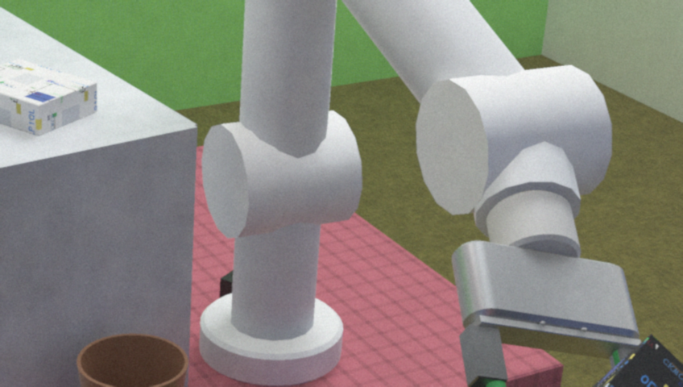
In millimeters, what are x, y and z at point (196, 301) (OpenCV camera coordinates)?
(-147, 110, 1540)

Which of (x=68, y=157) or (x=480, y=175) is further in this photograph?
(x=68, y=157)

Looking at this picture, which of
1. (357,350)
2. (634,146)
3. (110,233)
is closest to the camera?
(110,233)

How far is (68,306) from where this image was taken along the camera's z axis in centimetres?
125.8

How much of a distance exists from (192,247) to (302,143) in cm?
13.3

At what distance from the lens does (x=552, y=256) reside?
1.093 meters

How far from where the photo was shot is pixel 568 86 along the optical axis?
3.782 feet

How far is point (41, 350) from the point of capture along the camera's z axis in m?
1.257

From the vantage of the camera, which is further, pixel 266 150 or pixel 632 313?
pixel 266 150

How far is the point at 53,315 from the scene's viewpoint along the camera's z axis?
1251 millimetres

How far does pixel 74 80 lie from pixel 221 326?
28.9 cm

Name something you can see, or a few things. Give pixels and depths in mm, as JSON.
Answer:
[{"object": "box", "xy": [43, 97], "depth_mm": 1234}]

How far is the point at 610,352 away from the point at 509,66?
23.3 cm

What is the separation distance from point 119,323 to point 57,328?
61 millimetres

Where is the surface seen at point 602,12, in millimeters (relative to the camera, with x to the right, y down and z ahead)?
(811, -561, 4700)

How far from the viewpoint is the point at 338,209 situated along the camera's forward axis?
1370 mm

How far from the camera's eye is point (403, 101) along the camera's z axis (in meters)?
4.477

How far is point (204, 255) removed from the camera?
1.636m
